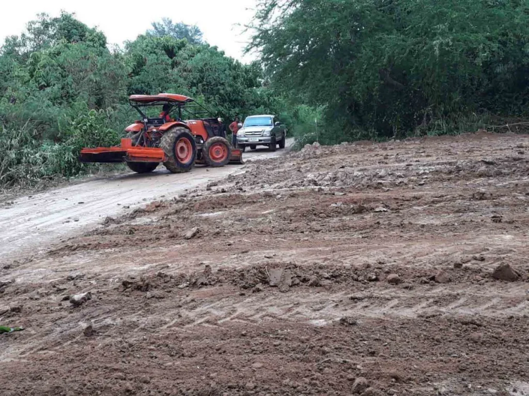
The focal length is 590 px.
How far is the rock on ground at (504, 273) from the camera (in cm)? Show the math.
Endpoints: (492, 272), (520, 276)
Actual size ≈ 23.6 cm
Apparent size = √((520 - 492)² + (276 - 272)²) = 28 px
Depth = focal length × actual size / apparent size = 590 × 23.6 / 28 = 497.3 cm
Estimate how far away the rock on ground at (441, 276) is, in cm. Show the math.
Endpoints: (434, 278), (450, 278)
Actual size ≈ 13.6 cm
Apparent size = 450 - 434 = 16 px
Depth = focal length × actual size / apparent size = 590 × 13.6 / 16 = 501.5 cm
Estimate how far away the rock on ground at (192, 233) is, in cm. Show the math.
Endpoints: (185, 238), (198, 228)
Actual size ≈ 22.3 cm
Apparent size = √((198 - 185)² + (238 - 228)²) = 16 px
Depth = focal length × actual size / apparent size = 590 × 22.3 / 16 = 822.3 cm
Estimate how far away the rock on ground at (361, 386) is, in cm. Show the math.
Endpoints: (352, 385), (369, 385)
Actual size ≈ 9.5 cm
Apparent size = 369 - 352 = 17 px
Depth = focal length × actual size / apparent size = 590 × 9.5 / 17 = 329.7 cm
